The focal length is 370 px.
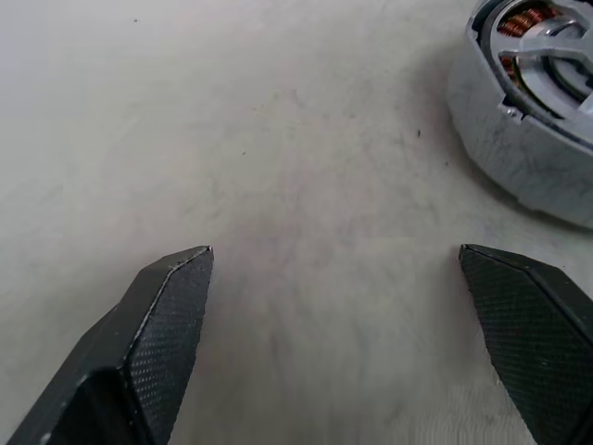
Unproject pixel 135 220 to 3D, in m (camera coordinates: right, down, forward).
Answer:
(-0.047, -0.001, 0.106)

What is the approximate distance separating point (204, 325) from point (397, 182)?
6.7 cm

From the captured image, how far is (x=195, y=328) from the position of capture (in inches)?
3.34

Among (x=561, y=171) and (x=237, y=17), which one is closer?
(x=561, y=171)

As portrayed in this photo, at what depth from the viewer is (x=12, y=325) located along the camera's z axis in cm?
9.2

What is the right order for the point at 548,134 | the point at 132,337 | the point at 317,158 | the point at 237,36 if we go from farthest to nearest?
the point at 237,36
the point at 317,158
the point at 548,134
the point at 132,337

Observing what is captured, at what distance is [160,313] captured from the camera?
0.069 m

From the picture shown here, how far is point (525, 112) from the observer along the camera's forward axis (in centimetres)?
8.7

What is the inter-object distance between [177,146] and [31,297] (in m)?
0.060

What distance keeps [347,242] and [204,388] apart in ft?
0.166

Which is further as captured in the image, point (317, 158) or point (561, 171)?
point (317, 158)

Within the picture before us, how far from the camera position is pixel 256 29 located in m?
0.147

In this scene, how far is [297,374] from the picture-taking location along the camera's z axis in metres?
0.084

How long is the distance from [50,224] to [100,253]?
2.2 centimetres

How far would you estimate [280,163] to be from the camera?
0.113 metres

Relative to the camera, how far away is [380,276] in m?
0.094

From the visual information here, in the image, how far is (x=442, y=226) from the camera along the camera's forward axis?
0.098m

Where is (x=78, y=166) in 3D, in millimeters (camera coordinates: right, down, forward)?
(-71, -19, 118)

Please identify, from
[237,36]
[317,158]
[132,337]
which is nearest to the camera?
[132,337]

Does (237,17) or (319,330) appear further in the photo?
(237,17)

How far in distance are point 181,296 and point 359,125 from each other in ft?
0.250

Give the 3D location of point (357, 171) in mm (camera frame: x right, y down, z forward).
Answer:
(18, -16, 110)

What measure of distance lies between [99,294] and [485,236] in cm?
10.0
